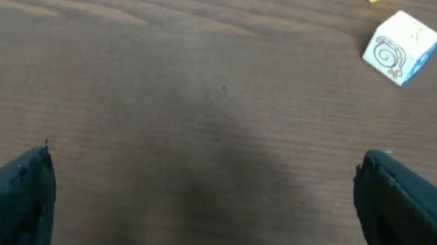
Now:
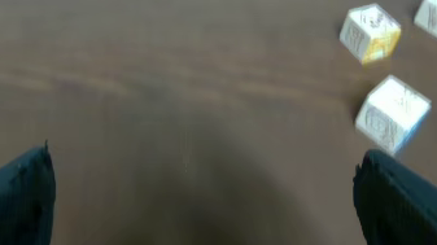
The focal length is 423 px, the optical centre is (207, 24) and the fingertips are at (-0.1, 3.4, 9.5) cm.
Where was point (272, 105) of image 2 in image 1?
[279, 37]
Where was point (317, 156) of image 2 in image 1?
[323, 85]
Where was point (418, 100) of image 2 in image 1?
[427, 33]
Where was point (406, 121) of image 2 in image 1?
[415, 51]
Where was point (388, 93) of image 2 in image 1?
[398, 25]
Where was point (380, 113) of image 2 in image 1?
[389, 42]
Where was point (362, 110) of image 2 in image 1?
[371, 42]
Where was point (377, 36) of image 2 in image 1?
out of view
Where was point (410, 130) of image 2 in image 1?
[419, 60]
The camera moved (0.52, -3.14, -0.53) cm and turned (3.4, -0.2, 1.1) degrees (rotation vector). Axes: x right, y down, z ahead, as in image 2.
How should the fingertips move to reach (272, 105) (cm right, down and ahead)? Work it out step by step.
In image 1: (279, 37)
Lens distortion: small
Corrected for the turn = (279, 37) rotated by (-3.4, 0.2, -1.1) degrees = (281, 61)
Parallax in y = 61 - 105 = -44 px
Pixels from centre = 61 - 24 = 37 px
Depth = (focal length * move down - pixels from centre * move ahead) / parallax = (423 * (-3.14) - 37 * (-0.53)) / (-44) = (-1328.22 - (-19.61)) / (-44) = -1308.61 / (-44) = 29.7 cm
Right of the camera = (x - centre x) * depth / focal length = (272 - 207) * 29.7 / 423 = 4.6 cm
Down from the camera = (y - centre y) * depth / focal length = (105 - 24) * 29.7 / 423 = 5.7 cm
From the fingertips = (right, down, depth) - fingertips = (4.6, 5.7, 29.7) - (-0.1, 3.4, 9.5) = (4.7, 2.3, 20.2) cm
Between the fingers? no
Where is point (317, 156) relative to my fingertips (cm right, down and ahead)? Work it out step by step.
In image 1: (323, 85)
Lens distortion: small
Corrected for the turn = (323, 85) rotated by (-3.4, 0.2, -1.1) degrees = (327, 109)
Parallax in y = 109 - 156 = -47 px
Pixels from centre = 109 - 24 = 85 px
Depth = (focal length * move down - pixels from centre * move ahead) / parallax = (423 * (-3.14) - 85 * (-0.53)) / (-47) = (-1328.22 - (-45.05)) / (-47) = -1283.17 / (-47) = 27.3 cm
Right of the camera = (x - centre x) * depth / focal length = (317 - 207) * 27.3 / 423 = 7.1 cm
Down from the camera = (y - centre y) * depth / focal length = (156 - 24) * 27.3 / 423 = 8.5 cm
From the fingertips = (right, down, depth) - fingertips = (7.1, 8.5, 27.3) - (-0.1, 3.4, 9.5) = (7.2, 5.1, 17.8) cm
Between the fingers? no
